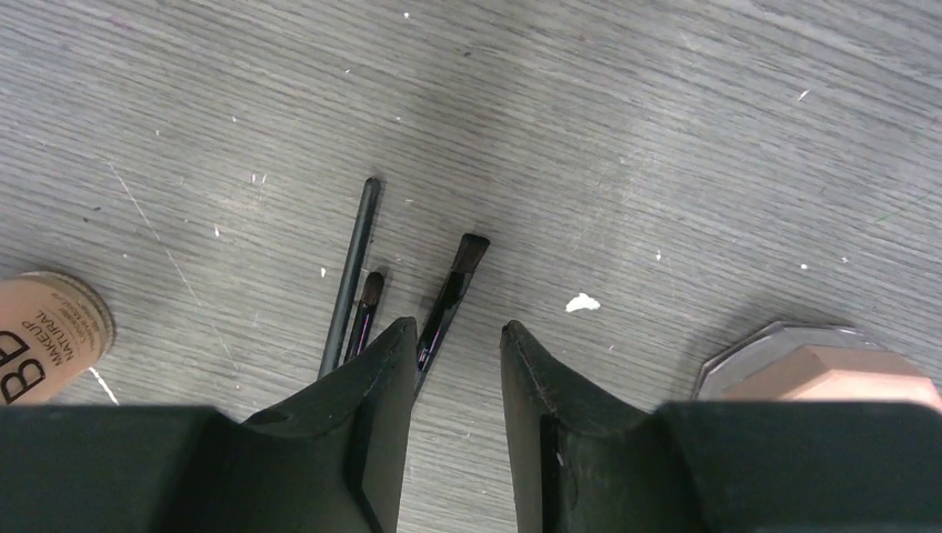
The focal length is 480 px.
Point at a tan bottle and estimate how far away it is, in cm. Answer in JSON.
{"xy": [57, 324], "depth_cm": 14.3}
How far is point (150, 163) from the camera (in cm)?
14.1
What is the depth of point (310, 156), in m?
0.139
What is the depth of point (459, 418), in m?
0.174
